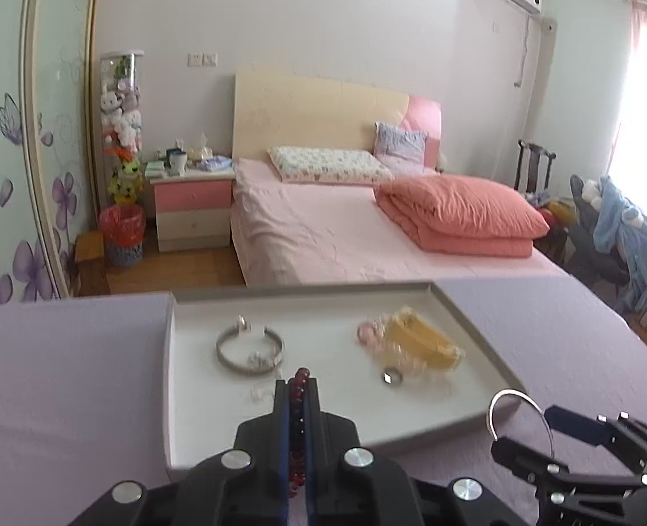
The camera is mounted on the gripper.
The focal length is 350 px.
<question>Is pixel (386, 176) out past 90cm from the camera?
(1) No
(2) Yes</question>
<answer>2</answer>
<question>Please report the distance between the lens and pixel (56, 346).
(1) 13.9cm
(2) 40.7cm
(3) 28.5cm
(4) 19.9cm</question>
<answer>3</answer>
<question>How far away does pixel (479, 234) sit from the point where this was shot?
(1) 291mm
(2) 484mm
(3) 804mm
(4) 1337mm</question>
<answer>4</answer>
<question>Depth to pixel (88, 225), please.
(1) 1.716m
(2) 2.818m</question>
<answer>1</answer>
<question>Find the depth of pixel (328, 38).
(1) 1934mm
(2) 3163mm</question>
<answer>1</answer>
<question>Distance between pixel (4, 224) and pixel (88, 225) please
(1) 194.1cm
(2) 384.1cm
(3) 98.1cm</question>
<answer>3</answer>
